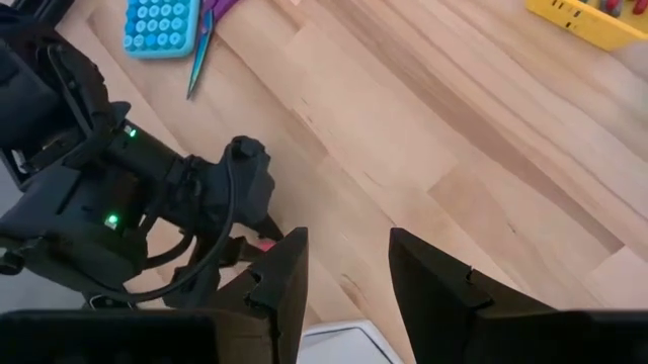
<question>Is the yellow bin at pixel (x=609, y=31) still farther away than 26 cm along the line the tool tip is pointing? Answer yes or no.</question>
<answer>No.</answer>
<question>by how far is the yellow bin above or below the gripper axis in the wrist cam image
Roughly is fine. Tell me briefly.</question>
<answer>Looks like 8 cm up.</answer>
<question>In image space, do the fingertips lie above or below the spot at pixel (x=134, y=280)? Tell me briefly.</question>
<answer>The fingertips appear above the spot at pixel (x=134, y=280) in the 2D image.</answer>
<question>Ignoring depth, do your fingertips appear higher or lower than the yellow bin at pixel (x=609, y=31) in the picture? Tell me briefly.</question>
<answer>The fingertips are lower in the picture.</answer>
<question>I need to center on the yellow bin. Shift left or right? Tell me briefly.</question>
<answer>Right, judging by the image.</answer>
